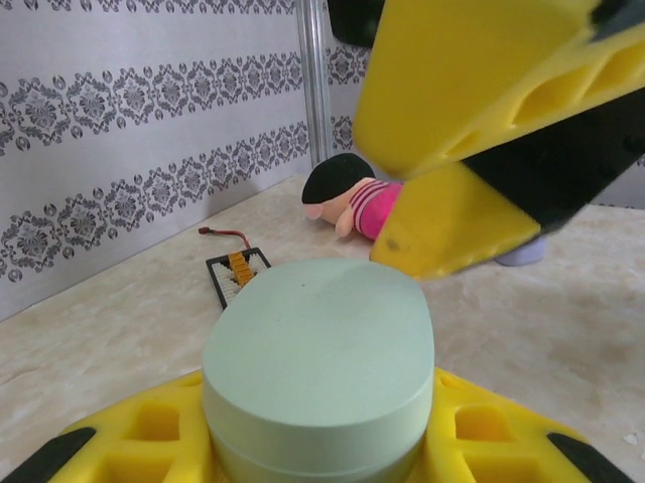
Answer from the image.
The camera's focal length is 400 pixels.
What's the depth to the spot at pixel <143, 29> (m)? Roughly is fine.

0.51

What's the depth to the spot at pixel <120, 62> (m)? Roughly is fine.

0.50

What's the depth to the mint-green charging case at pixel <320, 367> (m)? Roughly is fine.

0.06

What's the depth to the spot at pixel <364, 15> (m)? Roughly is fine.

0.16

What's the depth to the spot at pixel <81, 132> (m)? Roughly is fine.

0.47

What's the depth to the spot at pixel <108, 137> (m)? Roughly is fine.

0.50

